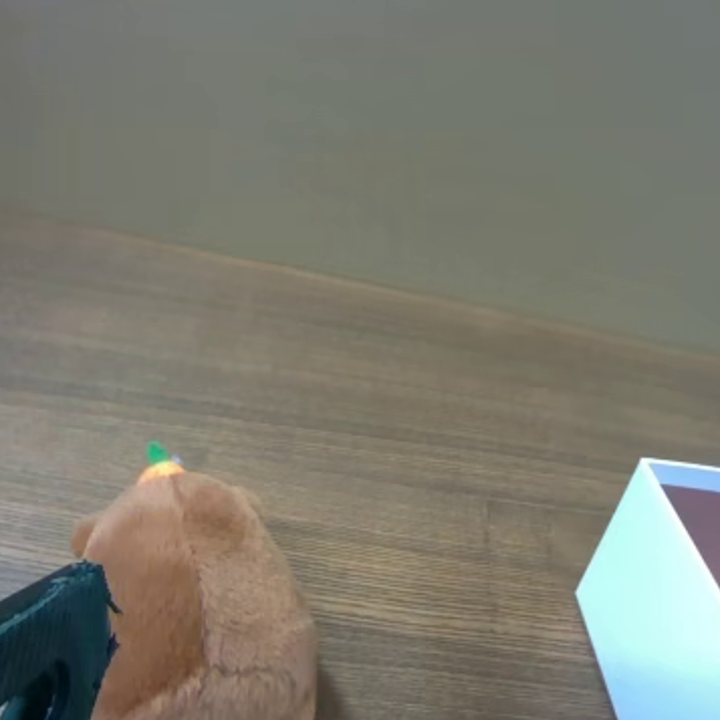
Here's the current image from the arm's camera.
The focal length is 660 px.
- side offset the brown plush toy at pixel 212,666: Left by 6 cm
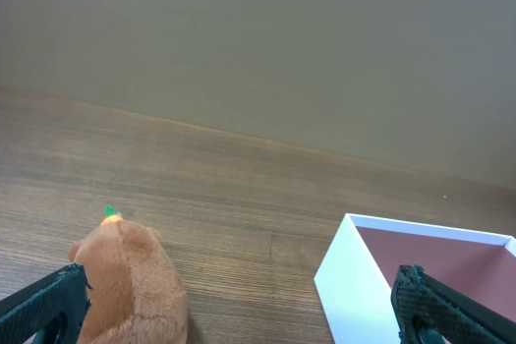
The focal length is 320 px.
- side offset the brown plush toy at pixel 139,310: Left by 6 cm
